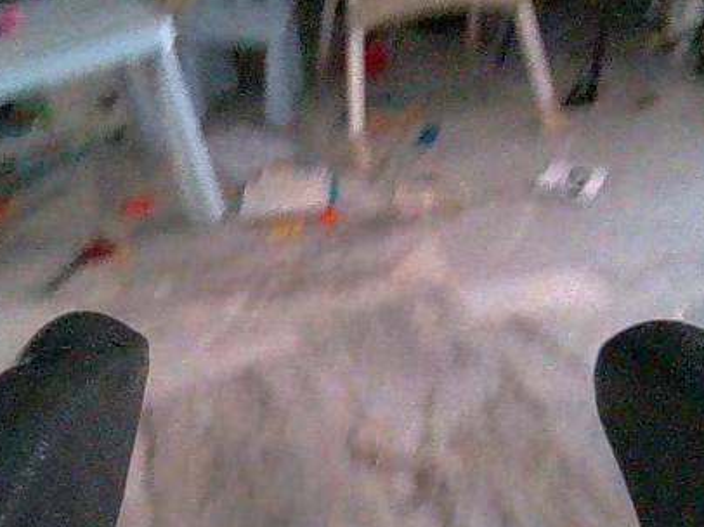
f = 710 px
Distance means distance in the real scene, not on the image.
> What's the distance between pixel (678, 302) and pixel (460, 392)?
18 inches
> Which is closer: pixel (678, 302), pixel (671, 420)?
Pixel (671, 420)
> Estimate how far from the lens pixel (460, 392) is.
44 inches
